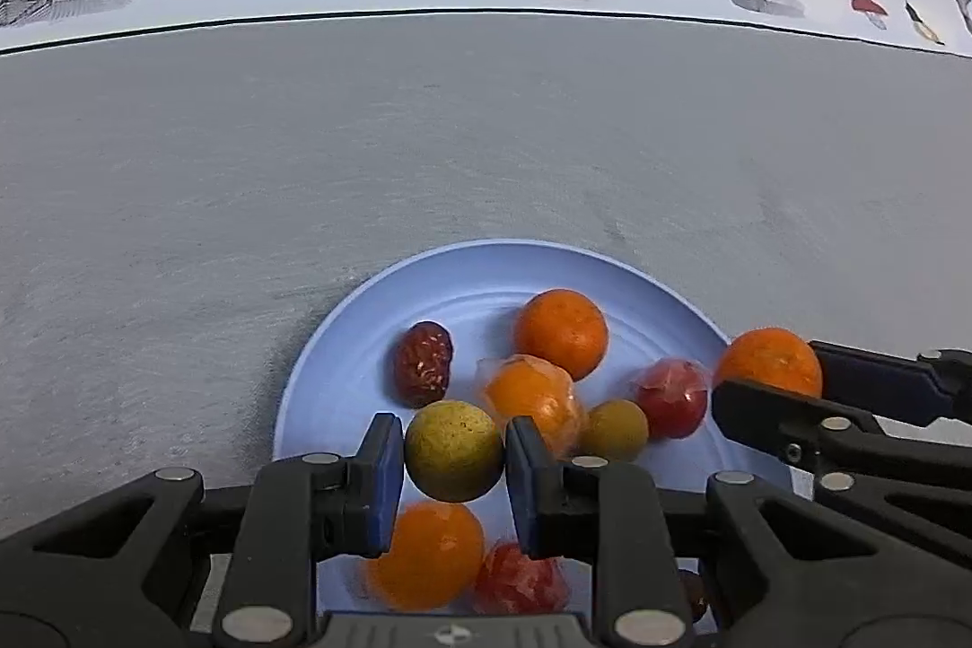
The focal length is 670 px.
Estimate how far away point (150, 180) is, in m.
0.30
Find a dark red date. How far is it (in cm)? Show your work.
Location: (424, 365)
Endpoints: (391, 364), (450, 364)
Apparent size = 450 - 391 = 59 px
Physical size ≈ 2.3 cm
Depth = focal length · physical size / apparent size = 670 · 2.3 / 59 = 26.1 cm
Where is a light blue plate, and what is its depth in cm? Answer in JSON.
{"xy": [335, 352], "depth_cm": 24.3}
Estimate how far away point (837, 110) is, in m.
0.50
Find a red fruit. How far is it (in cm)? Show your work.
Location: (671, 397)
Endpoints: (671, 357), (671, 439)
Apparent size = 439 - 357 = 82 px
Physical size ≈ 3.4 cm
Depth = focal length · physical size / apparent size = 670 · 3.4 / 82 = 27.8 cm
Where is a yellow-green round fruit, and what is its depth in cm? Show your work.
Location: (453, 448)
Endpoints: (454, 400), (454, 503)
Apparent size = 503 - 400 = 103 px
Physical size ≈ 2.3 cm
Depth = focal length · physical size / apparent size = 670 · 2.3 / 103 = 15.0 cm
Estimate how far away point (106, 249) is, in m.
0.27
